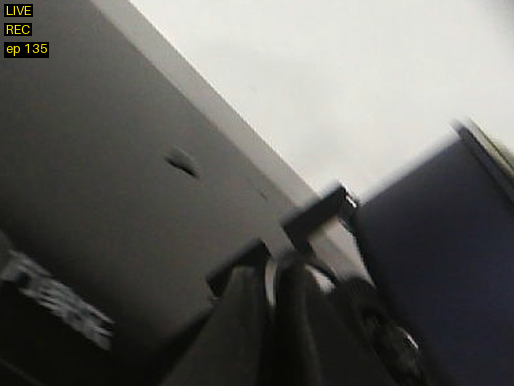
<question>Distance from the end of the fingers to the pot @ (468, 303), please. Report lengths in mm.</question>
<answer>Around 219 millimetres, I'd say.</answer>
